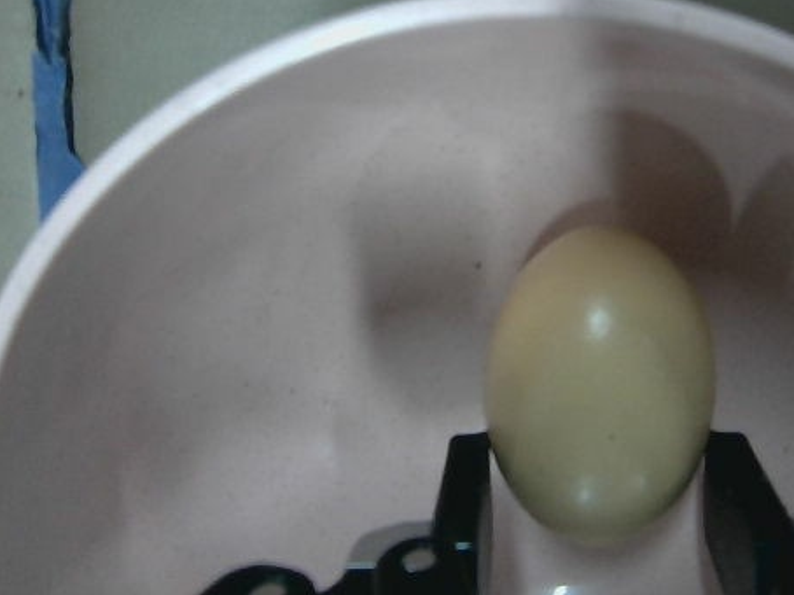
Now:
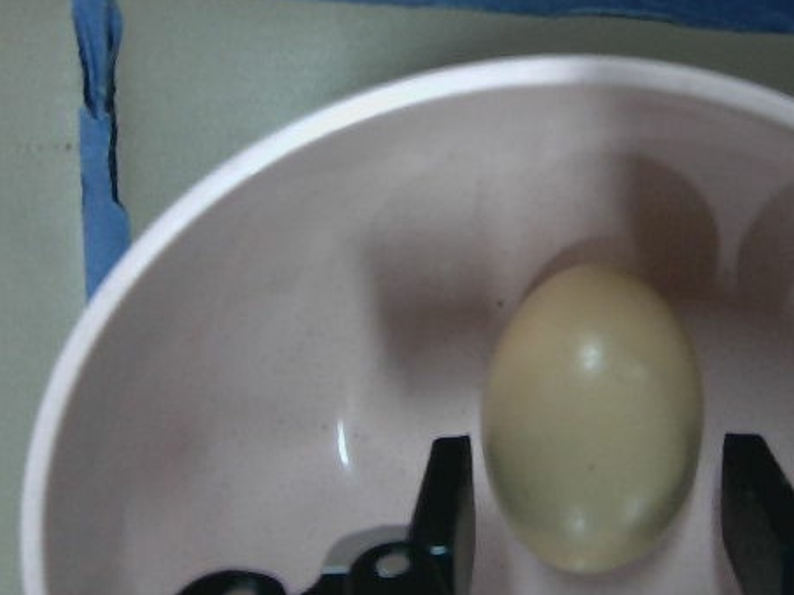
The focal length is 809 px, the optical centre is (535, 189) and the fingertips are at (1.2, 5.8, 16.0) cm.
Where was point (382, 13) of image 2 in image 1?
out of view
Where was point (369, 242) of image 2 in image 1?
[349, 203]
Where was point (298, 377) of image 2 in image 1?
[278, 354]
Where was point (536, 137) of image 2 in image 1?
[520, 85]
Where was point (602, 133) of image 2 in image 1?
[592, 82]
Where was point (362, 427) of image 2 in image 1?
[354, 415]
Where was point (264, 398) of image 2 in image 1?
[241, 376]
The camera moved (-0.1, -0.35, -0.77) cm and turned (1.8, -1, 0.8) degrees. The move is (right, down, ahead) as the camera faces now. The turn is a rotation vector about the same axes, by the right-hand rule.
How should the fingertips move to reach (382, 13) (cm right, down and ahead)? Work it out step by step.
Match in image 1: out of view, so can't triangulate
Estimated depth ≈ 16.3 cm
Right of the camera = (x - centre x) × depth / focal length = (382 - 535) × 16.3 / 809 = -3.1 cm
Down from the camera = (y - centre y) × depth / focal length = (13 - 189) × 16.3 / 809 = -3.5 cm
Offset = (right, down, depth) - fingertips = (-3.1, -3.5, 16.3) - (1.2, 5.8, 16.0) = (-4.3, -9.3, 0.3) cm
Between the fingers? no
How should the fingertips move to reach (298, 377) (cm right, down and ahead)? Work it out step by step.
Match in image 1: (278, 354)
Lens distortion: small
Corrected for the turn = (278, 354) rotated by (-1.8, 1, -0.8) degrees = (294, 383)
Disparity in y = 383 - 377 = 6 px, too small to triangulate
Estimated depth ≈ 16.0 cm
Right of the camera = (x - centre x) × depth / focal length = (298 - 535) × 16.0 / 809 = -4.7 cm
Down from the camera = (y - centre y) × depth / focal length = (377 - 189) × 16.0 / 809 = 3.7 cm
Offset = (right, down, depth) - fingertips = (-4.7, 3.7, 16.0) - (1.2, 5.8, 16.0) = (-5.9, -2.1, 0.0) cm
Between the fingers? no
